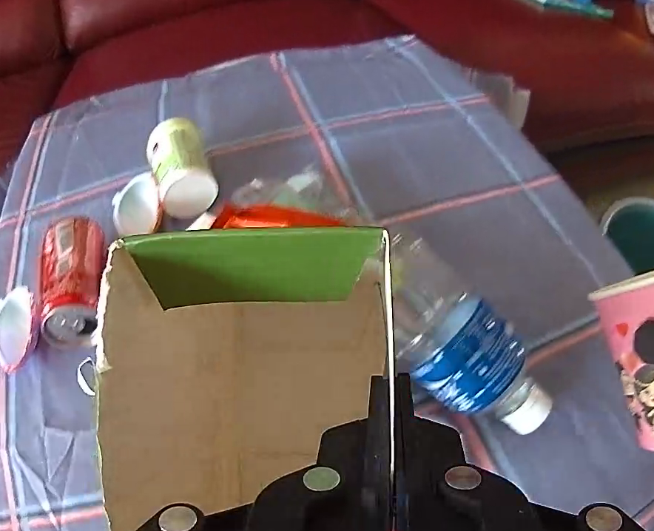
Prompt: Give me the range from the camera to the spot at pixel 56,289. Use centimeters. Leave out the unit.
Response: 29.2

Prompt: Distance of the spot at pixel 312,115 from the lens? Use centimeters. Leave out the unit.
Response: 49.1

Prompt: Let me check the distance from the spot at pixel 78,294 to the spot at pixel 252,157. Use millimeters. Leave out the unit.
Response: 228

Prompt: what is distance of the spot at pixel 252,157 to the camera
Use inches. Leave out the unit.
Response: 17.7

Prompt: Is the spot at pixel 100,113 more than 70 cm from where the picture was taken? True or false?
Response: false

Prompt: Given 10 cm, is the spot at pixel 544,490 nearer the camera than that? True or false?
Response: false

